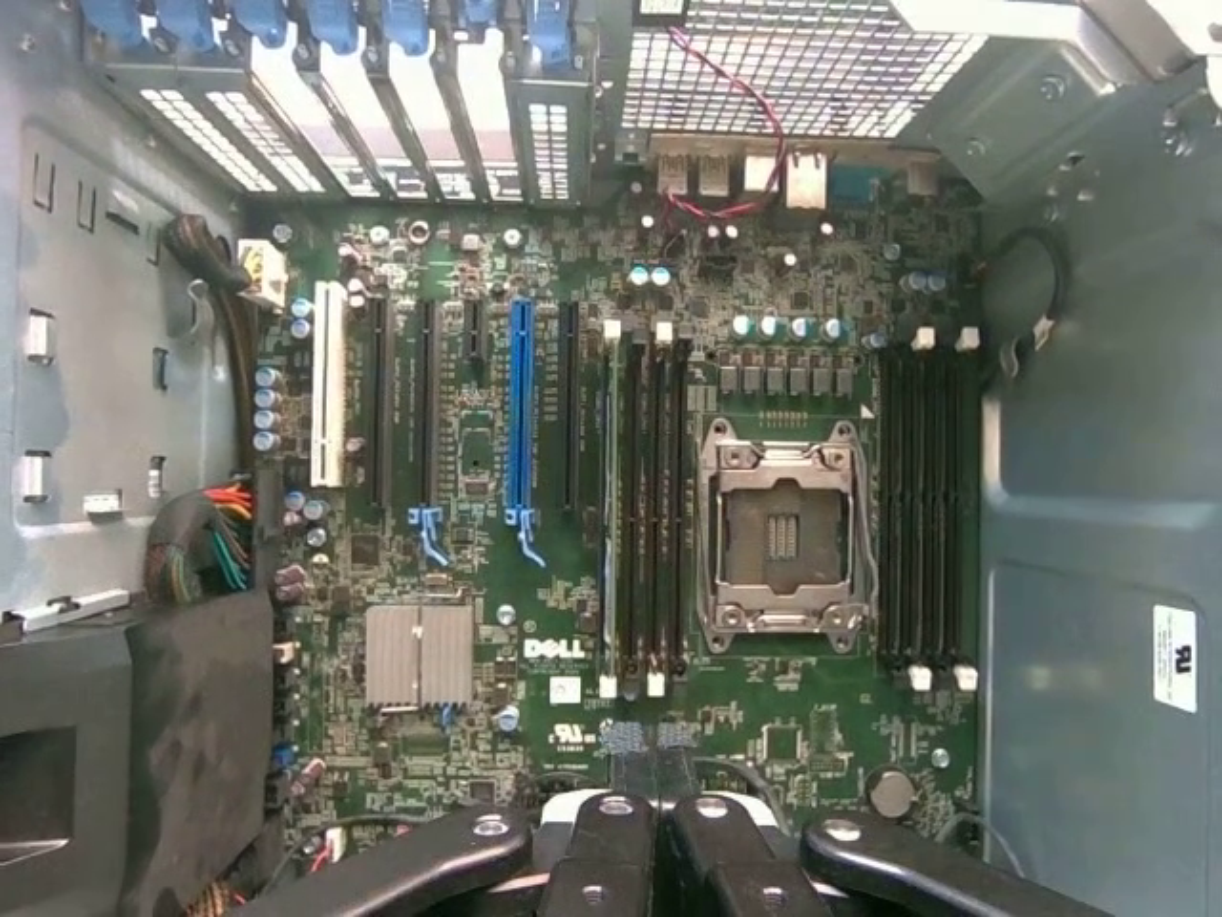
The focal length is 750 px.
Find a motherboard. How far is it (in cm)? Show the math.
Location: (604, 507)
Endpoints: (285, 511), (974, 511)
Apparent size = 974 - 285 = 689 px
Real size ≈ 30.8 cm
Distance from the camera = focal length * real size / apparent size = 750 * 30.8 / 689 = 33.5 cm
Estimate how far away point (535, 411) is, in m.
0.34
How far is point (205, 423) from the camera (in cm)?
30.2
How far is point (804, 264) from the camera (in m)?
0.34
